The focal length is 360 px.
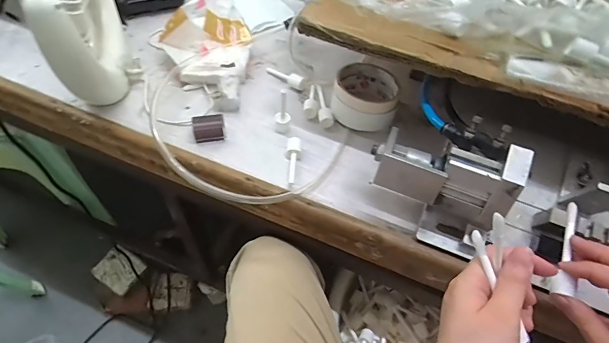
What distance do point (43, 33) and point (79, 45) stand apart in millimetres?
30

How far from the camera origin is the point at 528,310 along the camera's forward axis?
26.7 centimetres

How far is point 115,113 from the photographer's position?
46.4cm

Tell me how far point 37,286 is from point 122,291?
0.860 feet

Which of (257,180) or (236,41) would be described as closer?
(257,180)

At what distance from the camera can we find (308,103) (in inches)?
18.82

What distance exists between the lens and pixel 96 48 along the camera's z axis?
0.430m

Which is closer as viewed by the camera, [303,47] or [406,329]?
[406,329]

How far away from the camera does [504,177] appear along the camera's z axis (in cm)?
32.0

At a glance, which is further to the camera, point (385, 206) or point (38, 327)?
point (38, 327)

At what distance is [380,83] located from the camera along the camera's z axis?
49.9 centimetres

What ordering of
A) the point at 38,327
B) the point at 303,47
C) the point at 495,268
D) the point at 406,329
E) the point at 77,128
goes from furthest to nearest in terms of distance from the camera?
the point at 38,327, the point at 303,47, the point at 406,329, the point at 77,128, the point at 495,268

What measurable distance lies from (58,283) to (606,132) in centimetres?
123.1

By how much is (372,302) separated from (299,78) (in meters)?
0.361

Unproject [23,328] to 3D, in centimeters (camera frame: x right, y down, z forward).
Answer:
(-75.8, 42.4, 95.9)

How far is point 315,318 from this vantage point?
0.391m

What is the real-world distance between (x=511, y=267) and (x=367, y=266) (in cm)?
18.7

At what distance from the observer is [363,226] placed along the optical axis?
38.6 cm

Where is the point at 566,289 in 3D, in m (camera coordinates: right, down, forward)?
(0.211, 0.095, 0.287)

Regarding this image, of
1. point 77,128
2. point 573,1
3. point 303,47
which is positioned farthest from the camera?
point 303,47

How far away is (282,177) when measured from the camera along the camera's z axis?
0.417 m

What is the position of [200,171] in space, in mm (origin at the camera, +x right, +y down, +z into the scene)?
(-120, 0, 409)

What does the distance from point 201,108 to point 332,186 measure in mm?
205
